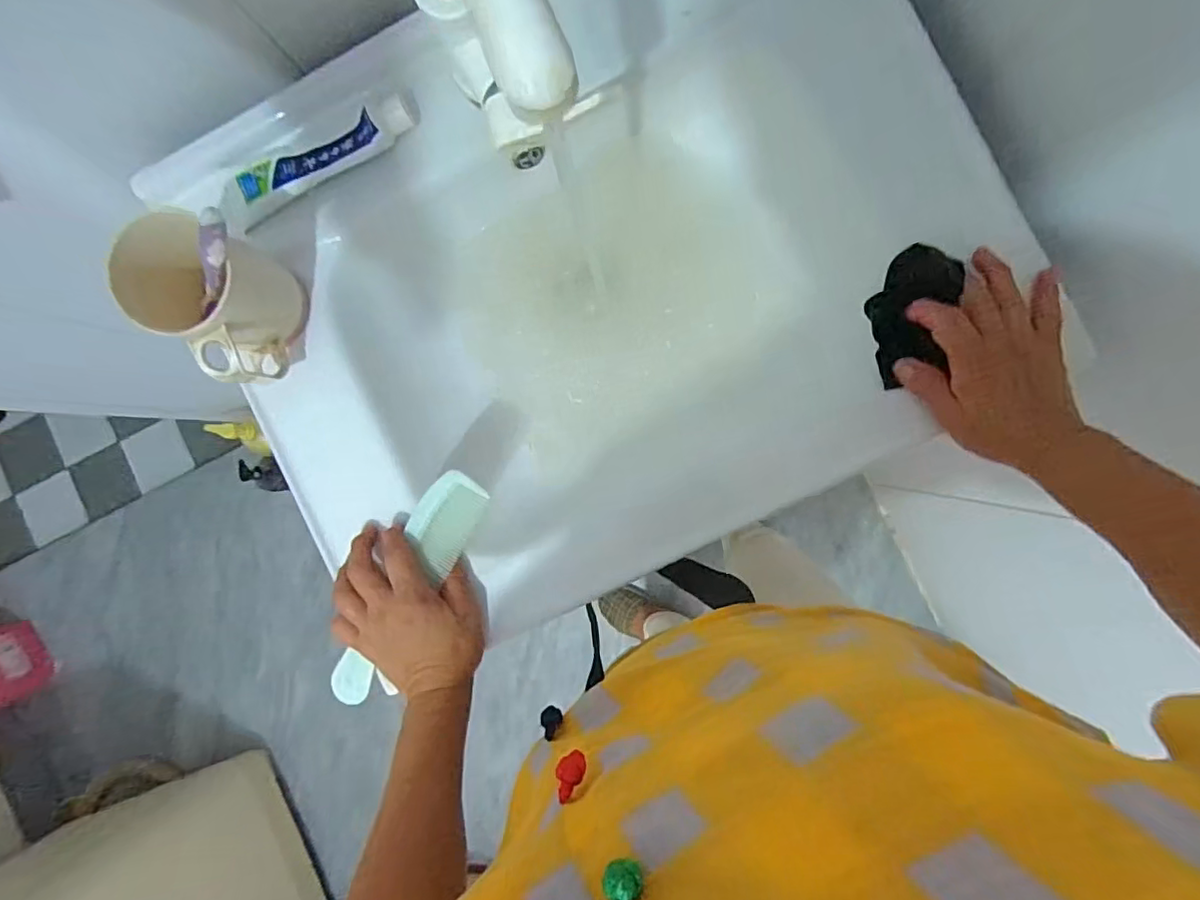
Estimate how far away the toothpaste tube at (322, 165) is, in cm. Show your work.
Edges: (220, 215), (408, 104)
True size ~ 17.3 cm
Apparent size = sqrt((408 - 220)**2 + (215 - 104)**2) = 218 px
Focal length ~ 590 px
Depth = focal length * true size / apparent size = 590 * 17.3 / 218 = 46.8 cm
